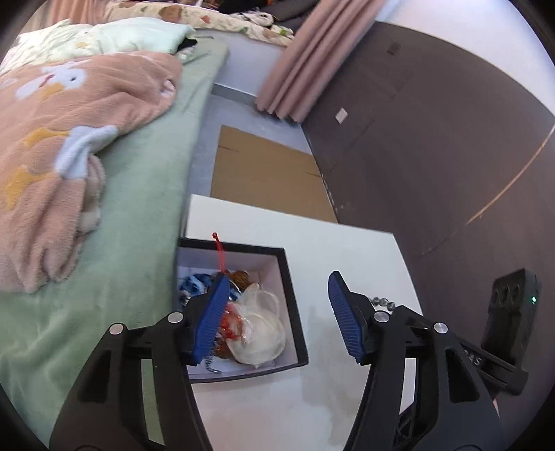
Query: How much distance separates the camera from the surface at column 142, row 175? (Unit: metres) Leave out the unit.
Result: 0.245
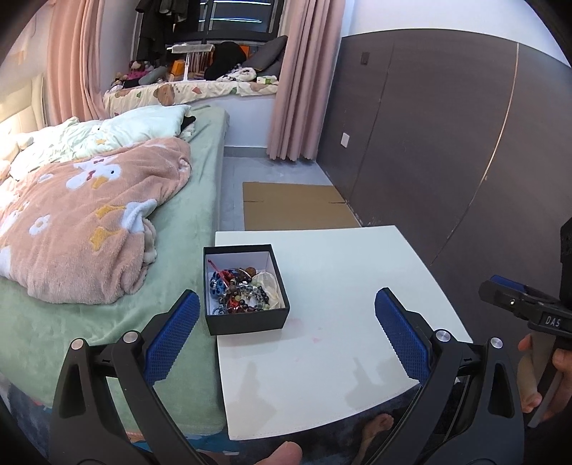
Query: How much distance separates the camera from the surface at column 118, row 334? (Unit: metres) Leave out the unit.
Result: 0.220
